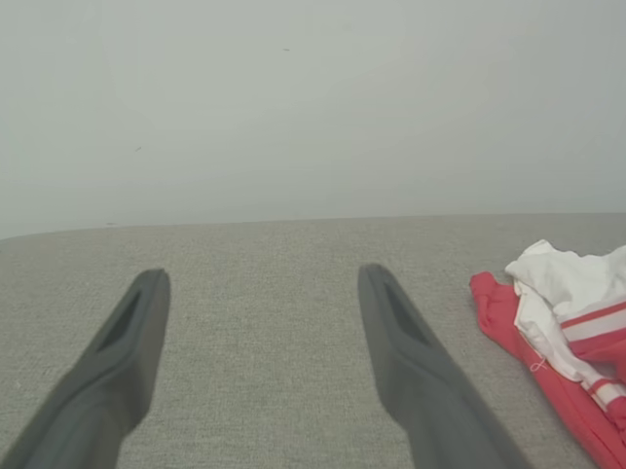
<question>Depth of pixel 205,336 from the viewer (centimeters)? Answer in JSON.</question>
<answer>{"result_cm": 32.0}</answer>
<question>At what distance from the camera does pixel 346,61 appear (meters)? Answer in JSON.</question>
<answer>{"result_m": 0.607}</answer>
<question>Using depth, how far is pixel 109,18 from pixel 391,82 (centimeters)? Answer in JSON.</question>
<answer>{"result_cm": 36.0}</answer>
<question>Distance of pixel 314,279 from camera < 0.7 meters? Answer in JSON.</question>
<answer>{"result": true}</answer>
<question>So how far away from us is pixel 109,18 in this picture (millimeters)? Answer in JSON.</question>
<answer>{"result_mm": 575}</answer>
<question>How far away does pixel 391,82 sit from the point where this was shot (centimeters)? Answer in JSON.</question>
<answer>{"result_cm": 61.9}</answer>
